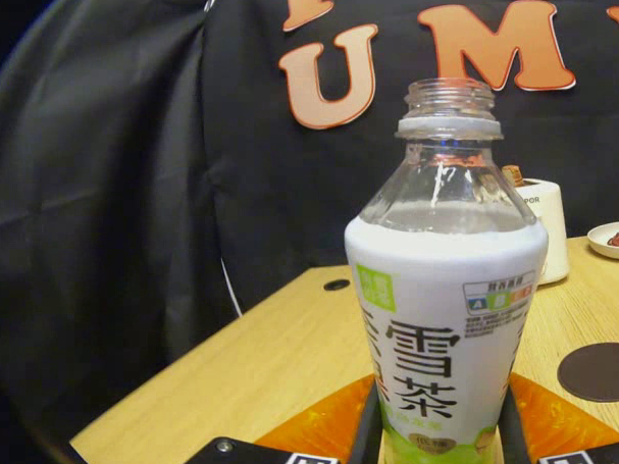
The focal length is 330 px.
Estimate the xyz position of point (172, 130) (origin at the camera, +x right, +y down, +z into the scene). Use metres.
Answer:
(-0.438, -0.328, 0.897)

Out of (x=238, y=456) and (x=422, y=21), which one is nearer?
(x=238, y=456)

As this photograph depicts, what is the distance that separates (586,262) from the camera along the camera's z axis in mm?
367

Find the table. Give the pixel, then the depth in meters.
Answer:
[270, 366], 0.353 meters

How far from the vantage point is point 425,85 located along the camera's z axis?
0.268 ft

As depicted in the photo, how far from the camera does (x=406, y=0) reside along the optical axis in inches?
24.52

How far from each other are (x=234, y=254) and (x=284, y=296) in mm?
395

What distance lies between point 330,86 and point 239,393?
0.756 metres

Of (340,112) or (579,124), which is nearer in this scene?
(579,124)

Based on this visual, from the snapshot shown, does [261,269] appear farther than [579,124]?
Yes

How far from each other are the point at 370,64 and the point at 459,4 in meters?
0.281

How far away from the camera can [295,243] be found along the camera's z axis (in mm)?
908

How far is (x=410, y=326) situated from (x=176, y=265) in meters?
0.898

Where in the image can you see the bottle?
(446, 306)

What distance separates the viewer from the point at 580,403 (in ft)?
0.491

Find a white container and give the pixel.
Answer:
[555,226]

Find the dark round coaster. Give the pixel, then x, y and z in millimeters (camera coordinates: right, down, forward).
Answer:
(607, 371), at (220, 134, 163)

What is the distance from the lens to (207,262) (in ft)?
3.034

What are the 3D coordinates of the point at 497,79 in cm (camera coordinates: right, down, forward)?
(36.4, -38.7, 56.1)

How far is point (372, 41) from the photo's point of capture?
684 millimetres

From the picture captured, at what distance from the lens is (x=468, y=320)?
7.2cm
